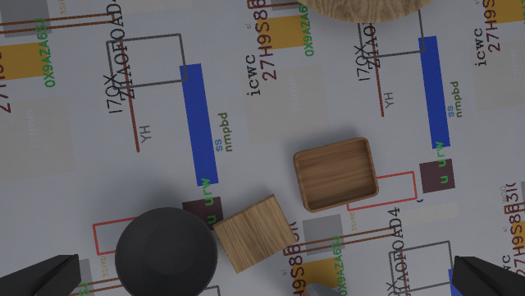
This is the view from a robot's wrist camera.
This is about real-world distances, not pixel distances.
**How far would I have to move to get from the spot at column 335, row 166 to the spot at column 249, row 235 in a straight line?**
11.4 cm

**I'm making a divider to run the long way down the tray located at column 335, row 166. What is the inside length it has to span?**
7.5 cm

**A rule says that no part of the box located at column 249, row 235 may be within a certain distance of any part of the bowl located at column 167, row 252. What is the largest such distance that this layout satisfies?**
0.9 cm

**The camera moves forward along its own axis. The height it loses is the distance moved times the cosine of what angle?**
7°

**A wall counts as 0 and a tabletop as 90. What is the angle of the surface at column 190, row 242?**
89°

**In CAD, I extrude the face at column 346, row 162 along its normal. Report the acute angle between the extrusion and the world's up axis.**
0°

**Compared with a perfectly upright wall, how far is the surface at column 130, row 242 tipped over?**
40°

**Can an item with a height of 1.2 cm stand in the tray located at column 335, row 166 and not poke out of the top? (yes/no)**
no

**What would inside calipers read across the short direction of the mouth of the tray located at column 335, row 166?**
5.8 cm

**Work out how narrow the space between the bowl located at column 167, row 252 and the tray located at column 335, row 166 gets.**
9.6 cm

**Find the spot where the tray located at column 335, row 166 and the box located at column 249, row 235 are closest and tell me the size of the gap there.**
2.3 cm

